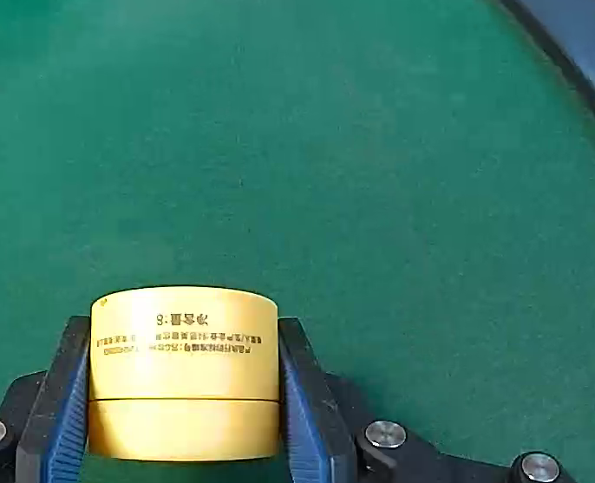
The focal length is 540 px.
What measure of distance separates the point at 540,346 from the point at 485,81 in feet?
0.404

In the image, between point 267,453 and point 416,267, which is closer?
point 267,453

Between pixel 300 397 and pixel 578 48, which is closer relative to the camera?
pixel 300 397

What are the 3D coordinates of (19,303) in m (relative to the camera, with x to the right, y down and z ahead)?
(-0.098, 0.024, 0.172)

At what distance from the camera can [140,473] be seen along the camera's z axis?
13.7cm

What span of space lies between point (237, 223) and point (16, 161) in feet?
0.372

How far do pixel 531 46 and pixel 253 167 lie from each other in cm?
15.4

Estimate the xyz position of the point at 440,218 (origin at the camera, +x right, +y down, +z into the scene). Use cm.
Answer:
(5.0, -0.7, 18.2)

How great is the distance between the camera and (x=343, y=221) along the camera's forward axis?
0.184 metres

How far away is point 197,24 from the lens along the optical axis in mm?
267

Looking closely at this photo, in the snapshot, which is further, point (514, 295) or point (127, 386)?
point (514, 295)

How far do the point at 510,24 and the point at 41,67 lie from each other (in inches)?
10.08

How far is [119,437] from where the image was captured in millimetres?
92

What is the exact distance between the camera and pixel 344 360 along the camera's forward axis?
0.507 feet

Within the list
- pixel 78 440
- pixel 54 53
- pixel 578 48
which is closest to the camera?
pixel 78 440

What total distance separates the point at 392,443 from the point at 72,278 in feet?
0.445

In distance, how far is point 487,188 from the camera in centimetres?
18.7

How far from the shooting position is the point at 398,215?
183 millimetres

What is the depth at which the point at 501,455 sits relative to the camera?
133mm

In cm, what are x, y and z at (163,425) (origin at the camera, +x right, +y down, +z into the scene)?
(-2.3, 3.4, 9.3)

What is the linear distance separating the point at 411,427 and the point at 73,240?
0.443 feet

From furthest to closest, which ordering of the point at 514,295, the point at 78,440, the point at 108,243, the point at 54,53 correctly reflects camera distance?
1. the point at 54,53
2. the point at 108,243
3. the point at 514,295
4. the point at 78,440

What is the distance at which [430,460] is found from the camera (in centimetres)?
7.8
